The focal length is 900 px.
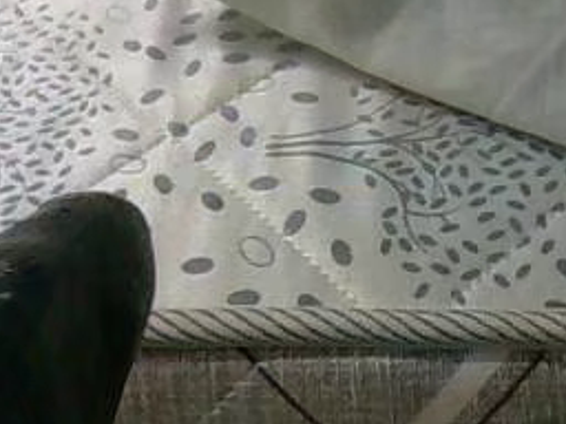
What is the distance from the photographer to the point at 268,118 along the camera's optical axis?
280 millimetres

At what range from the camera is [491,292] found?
0.753 feet

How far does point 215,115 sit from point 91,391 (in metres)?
0.20

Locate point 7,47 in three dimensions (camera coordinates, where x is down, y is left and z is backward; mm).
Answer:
(-57, 94, -323)

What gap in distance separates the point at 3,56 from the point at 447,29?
0.16m

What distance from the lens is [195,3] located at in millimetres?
324

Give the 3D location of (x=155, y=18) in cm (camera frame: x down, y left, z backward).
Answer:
(-6.8, 4.4, -32.2)

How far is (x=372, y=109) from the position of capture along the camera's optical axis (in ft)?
0.91

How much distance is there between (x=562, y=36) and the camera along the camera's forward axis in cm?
22.2

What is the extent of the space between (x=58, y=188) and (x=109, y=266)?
0.612 feet

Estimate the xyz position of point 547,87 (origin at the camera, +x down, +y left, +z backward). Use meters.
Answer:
(-0.034, -0.071, -0.237)

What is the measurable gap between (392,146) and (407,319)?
2.36 inches

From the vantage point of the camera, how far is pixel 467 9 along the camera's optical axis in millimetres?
239

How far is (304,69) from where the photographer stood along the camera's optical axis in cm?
29.3

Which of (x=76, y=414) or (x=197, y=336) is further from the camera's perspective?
(x=197, y=336)

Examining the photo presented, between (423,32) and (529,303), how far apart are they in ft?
0.27

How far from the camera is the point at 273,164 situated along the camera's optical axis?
0.878 ft

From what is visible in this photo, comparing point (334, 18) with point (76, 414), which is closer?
point (76, 414)

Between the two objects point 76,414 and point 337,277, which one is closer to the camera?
point 76,414

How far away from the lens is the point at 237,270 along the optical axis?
245 millimetres

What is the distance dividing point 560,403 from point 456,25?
10.4 centimetres
